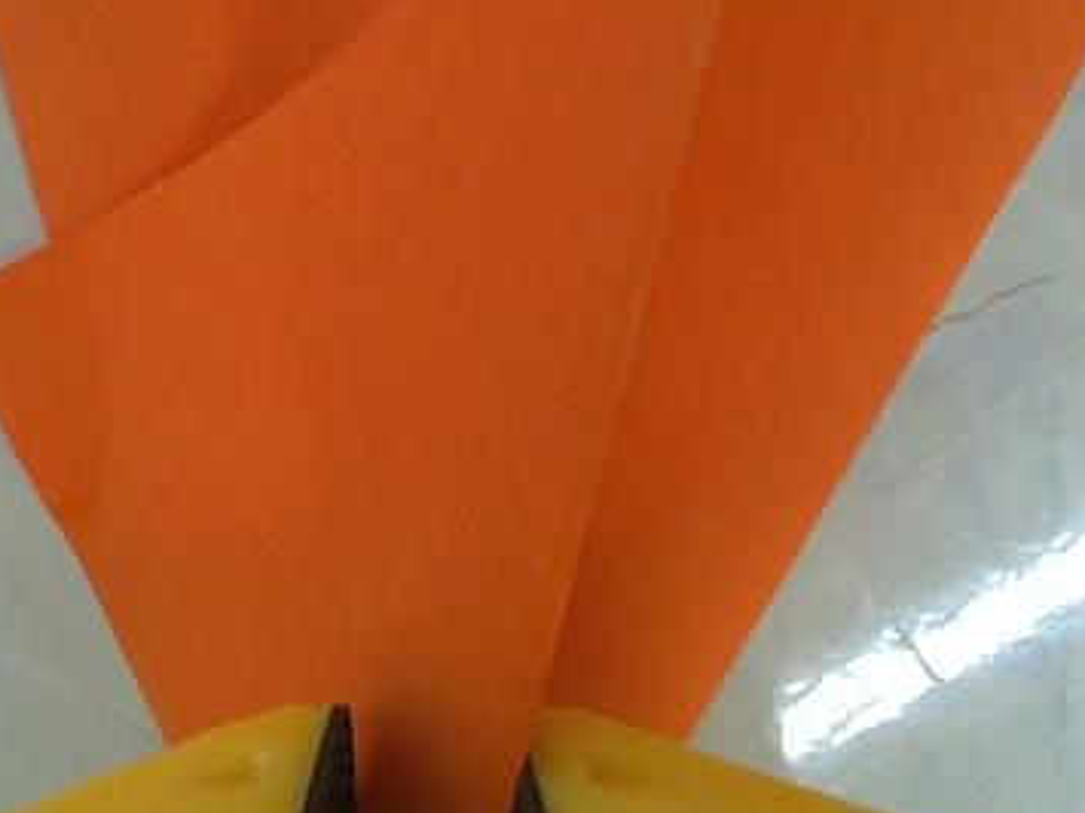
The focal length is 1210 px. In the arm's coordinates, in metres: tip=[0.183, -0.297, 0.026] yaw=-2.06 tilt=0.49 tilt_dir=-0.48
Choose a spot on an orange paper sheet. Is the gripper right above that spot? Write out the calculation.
Orange paper sheet: pixel (542, 4)
Where the gripper would land: (423, 769)
Offset right in the image ~ 0.010 m
Offset up in the image ~ 0.062 m
Image right, in the arm's axes = (cos(yaw), sin(yaw)) = (cos(-2.06), sin(-2.06)) = (-0.470, -0.883)
Image up, in the arm's axes = (-sin(yaw), cos(yaw)) = (0.883, -0.470)
Move = offset right * image right + offset up * image up = 0.010 * (-0.470, -0.883) + 0.062 * (0.883, -0.470) = (0.050, -0.038) m
Target = tip + move = (0.183, -0.297) + (0.050, -0.038) = (0.233, -0.335) m
Distance to move = sqrt(0.050**2 + (-0.038)**2) = 0.063 m
Lined up (within 0.02 m)? 0.063 >= 0.02, so no
